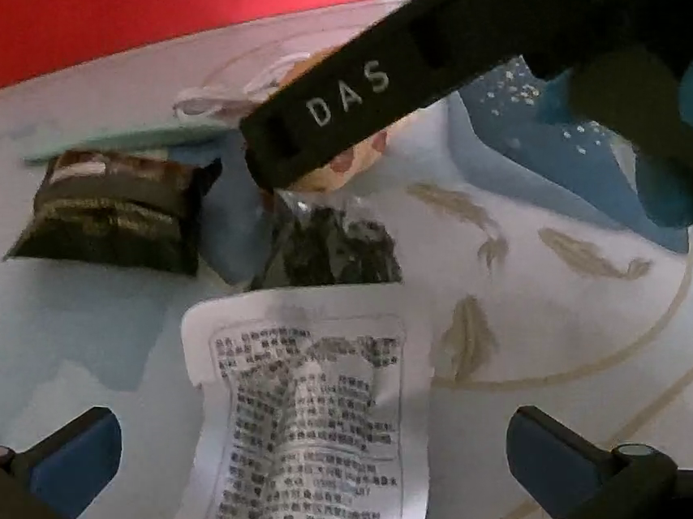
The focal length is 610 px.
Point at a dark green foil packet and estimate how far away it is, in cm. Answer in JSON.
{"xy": [114, 213], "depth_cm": 18.6}
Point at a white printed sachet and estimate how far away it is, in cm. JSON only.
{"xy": [312, 424], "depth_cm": 14.3}
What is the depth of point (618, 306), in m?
0.207
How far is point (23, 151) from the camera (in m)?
0.243
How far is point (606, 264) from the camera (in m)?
0.221
